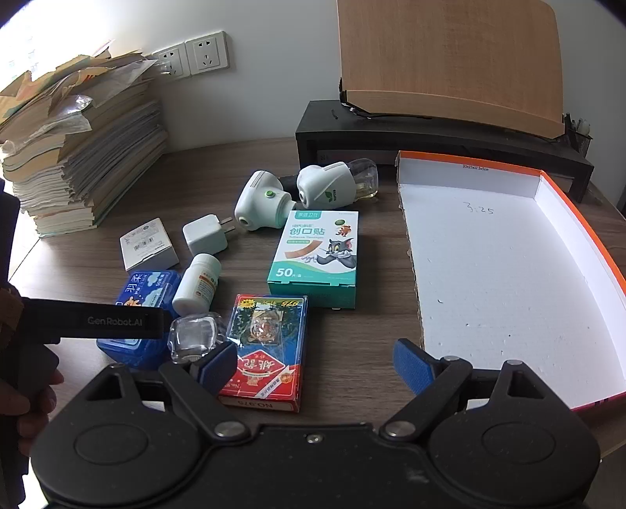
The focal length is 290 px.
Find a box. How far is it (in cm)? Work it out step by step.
Position in the image: (313, 264)
Edge pixels: (275, 256), (356, 259)
Size in the image = sqrt((356 - 275)^2 + (259 - 256)^2) = 81 px
Physical size: about 6.9 cm
Depth = focal length * physical size / size in the image = 290 * 6.9 / 81 = 24.7 cm
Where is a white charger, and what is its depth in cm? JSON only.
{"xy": [205, 235], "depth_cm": 28.6}
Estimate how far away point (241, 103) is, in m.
0.50
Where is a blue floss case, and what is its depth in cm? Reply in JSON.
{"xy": [148, 289], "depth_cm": 23.1}
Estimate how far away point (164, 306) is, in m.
0.22
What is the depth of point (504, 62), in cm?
28.8
